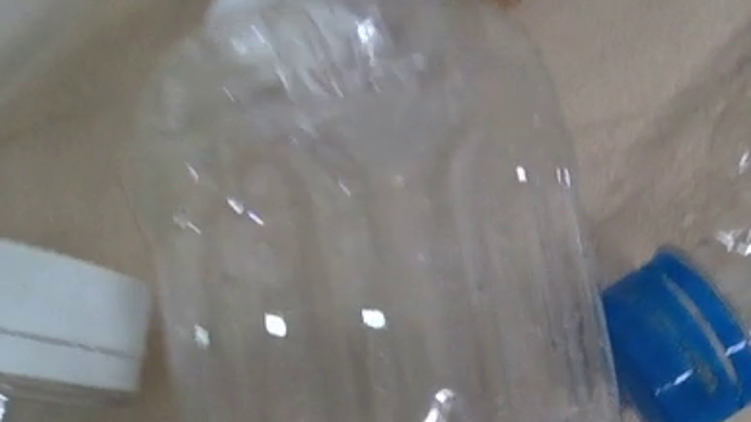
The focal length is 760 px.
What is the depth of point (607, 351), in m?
0.135
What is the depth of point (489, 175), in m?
0.142
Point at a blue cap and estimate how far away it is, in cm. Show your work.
Location: (689, 360)
Opposite edges: (625, 276), (724, 420)
Size in pixels = √((724 − 625)² + (420 − 276)²) = 175 px
Physical size ≈ 2.9 cm
Depth = focal length × physical size / size in pixels = 760 × 2.9 / 175 = 12.6 cm
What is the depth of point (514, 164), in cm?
14.5
